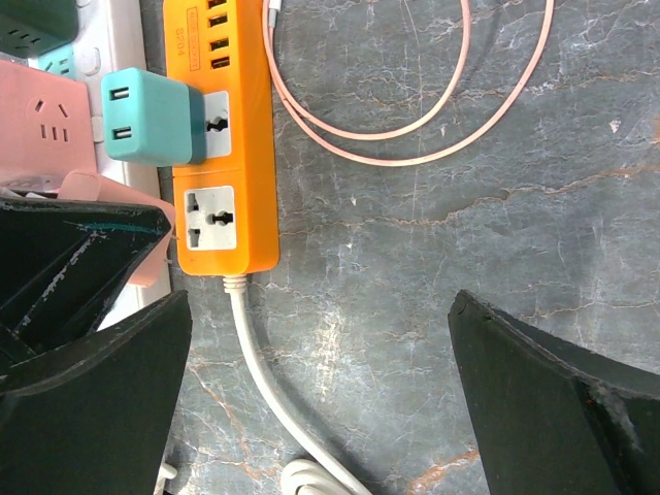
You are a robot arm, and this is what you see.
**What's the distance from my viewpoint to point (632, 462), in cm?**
About 6.2 centimetres

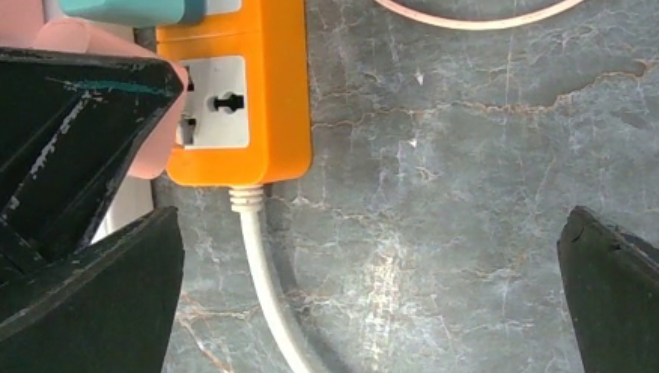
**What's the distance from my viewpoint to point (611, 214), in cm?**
About 21.1 centimetres

